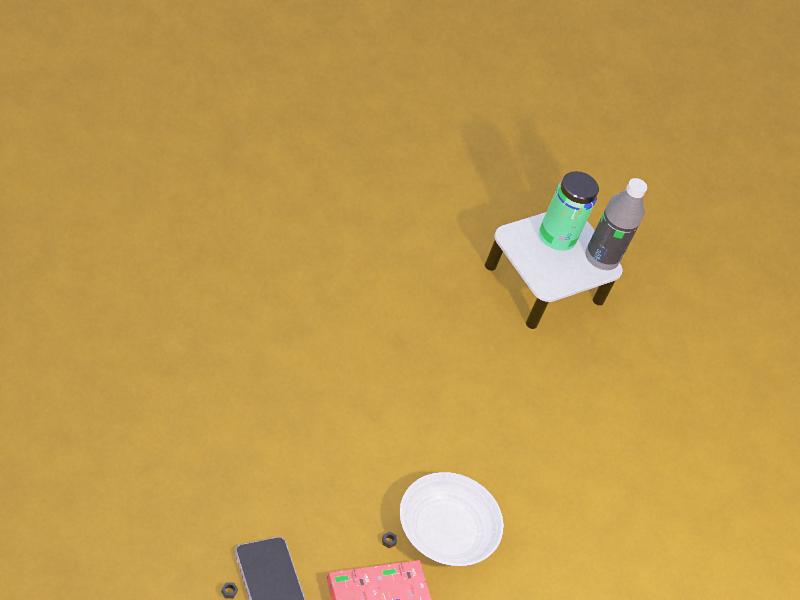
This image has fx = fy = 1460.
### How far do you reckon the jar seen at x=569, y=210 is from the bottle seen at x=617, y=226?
0.3 ft

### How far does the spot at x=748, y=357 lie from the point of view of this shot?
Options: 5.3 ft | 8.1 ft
8.1 ft

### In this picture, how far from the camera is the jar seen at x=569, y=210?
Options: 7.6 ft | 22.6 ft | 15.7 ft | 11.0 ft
7.6 ft

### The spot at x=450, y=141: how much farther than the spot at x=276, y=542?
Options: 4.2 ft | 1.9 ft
1.9 ft

